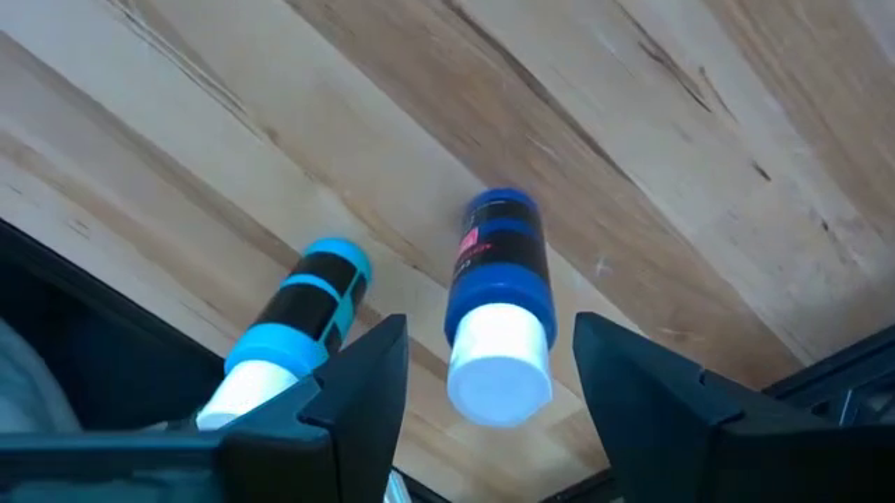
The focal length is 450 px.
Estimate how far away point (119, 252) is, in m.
0.23
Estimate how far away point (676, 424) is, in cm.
6.6
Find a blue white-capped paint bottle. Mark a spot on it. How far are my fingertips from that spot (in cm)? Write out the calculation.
Where the fingertips would meet: at (500, 329), depth ~ 10.9 cm
Blue white-capped paint bottle: at (501, 319), depth ~ 11.8 cm
Ahead = object depth - fingertip depth = 11.8 - 10.9 = 0.9 cm
Right of the fingertips ~ 0.1 cm
Down from the fingertips ~ -0.1 cm
Straight-line distance = sqrt(ahead**2 + right**2 + down**2) = sqrt(0.9**2 + 0.1**2 + (-0.1)**2) = 0.9 cm
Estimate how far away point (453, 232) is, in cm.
20.3
